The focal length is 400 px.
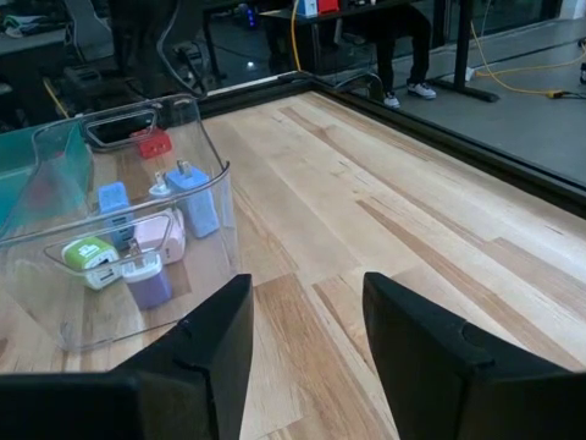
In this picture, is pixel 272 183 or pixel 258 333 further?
pixel 272 183

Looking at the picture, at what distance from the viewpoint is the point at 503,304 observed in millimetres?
277

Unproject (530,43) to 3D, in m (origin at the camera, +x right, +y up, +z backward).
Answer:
(2.262, 1.683, -3.845)

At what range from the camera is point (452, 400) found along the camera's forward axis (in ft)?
0.214

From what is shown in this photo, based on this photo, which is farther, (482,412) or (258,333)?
(258,333)

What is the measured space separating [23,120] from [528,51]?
4187 millimetres

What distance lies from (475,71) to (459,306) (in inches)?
148.52

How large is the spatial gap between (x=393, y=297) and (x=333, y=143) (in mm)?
475

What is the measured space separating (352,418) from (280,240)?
18.2 cm

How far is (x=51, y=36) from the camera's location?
1.118 meters

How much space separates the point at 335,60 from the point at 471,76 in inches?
53.21

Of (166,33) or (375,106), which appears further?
(375,106)

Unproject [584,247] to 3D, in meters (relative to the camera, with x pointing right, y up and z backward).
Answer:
(0.226, -0.021, -0.314)

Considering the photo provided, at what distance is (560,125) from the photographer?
2.581 m

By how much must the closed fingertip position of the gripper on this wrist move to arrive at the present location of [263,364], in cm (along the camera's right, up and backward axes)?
(-2.6, -7.6, -14.8)

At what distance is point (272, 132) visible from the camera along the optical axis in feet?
2.034

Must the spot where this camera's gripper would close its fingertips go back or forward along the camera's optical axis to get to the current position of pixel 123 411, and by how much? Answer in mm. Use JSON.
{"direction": "back", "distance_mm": 74}

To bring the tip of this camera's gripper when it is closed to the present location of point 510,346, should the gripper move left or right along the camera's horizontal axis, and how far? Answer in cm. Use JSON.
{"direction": "right", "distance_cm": 3.1}

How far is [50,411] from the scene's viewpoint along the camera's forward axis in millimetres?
35

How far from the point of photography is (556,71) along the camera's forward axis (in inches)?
131.29

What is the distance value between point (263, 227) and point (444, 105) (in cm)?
312.8

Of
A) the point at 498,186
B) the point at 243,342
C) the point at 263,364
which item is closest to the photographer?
the point at 243,342

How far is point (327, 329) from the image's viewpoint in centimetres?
27.6

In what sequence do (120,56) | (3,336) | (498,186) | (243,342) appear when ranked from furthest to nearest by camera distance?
(120,56) → (498,186) → (3,336) → (243,342)

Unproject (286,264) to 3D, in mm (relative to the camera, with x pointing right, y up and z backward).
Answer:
(-6, -38, -340)

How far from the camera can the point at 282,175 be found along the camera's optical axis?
0.488 metres

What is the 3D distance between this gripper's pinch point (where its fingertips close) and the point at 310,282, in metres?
0.210
